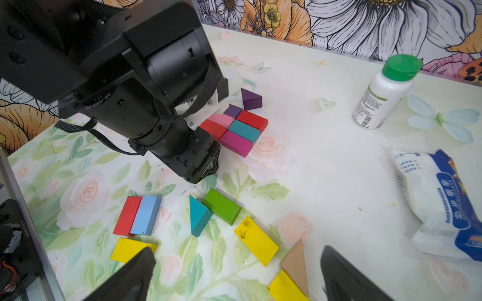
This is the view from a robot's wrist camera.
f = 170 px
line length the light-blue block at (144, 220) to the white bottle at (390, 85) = 42.0 cm
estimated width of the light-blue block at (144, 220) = 3.2 cm
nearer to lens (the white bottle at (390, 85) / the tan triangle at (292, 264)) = The tan triangle
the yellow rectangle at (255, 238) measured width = 2.9 cm
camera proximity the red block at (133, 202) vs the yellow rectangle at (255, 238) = The yellow rectangle
